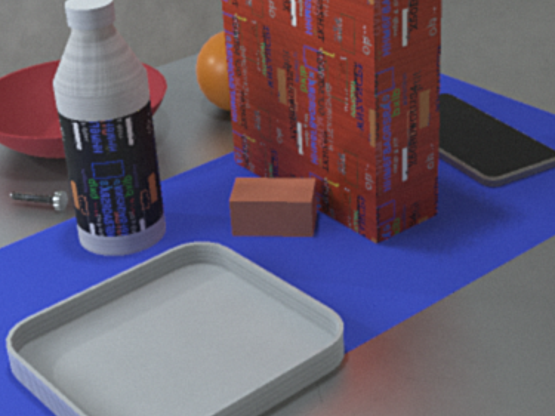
Estimate how far from the lens the tray @ x=173, y=354 is. I need it in centimeters. Reply in plain English. The tray @ x=173, y=354 lies at roughly 63.0 cm from the camera.
What depth does the camera see the box @ x=335, y=42 at, in centimeters? Reply in plain English. Judging by eye, the box @ x=335, y=42 is 68.6 cm from the camera.
Could you check if the spot at pixel x=278, y=9 is closer to the camera than 57 cm? Yes or no? No
Next: the spot at pixel x=259, y=357 or the block @ x=273, y=206, which is closer to the camera? Reply in plain English. Between the block @ x=273, y=206 and the spot at pixel x=259, y=357, the nearer to the camera turns out to be the spot at pixel x=259, y=357.
For the log: distance between the bottle @ x=108, y=133 and the spot at pixel x=92, y=398, in centimeters? Reply in plain English. The estimated distance from the spot at pixel x=92, y=398 to the bottle @ x=108, y=133 is 17.6 cm.
Depth reading at the spot at pixel x=145, y=351, in centimeters? Reply in plain English. Measured from the camera, the spot at pixel x=145, y=351 is 63.4 cm away.
Estimate the distance between the camera and the bottle @ x=108, y=133. I need it in centimeters. Reply in plain English. The bottle @ x=108, y=133 is at a depth of 68.8 cm.
